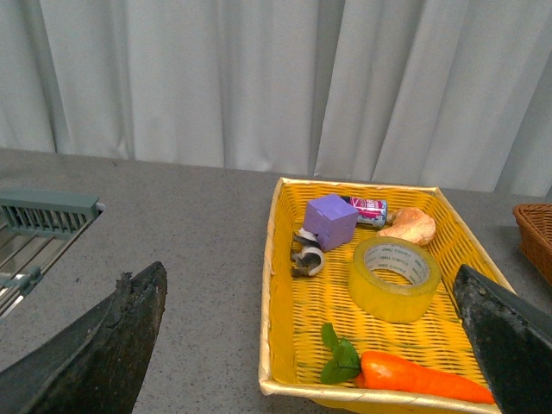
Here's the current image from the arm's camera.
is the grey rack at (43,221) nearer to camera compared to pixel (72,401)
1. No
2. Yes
1
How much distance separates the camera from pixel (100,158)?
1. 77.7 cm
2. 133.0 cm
1
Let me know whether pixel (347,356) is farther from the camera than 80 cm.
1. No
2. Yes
1
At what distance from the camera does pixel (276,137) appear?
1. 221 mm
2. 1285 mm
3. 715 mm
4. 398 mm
3
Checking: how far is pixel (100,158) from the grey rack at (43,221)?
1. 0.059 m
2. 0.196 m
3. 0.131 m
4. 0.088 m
2
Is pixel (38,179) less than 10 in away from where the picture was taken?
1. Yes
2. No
2
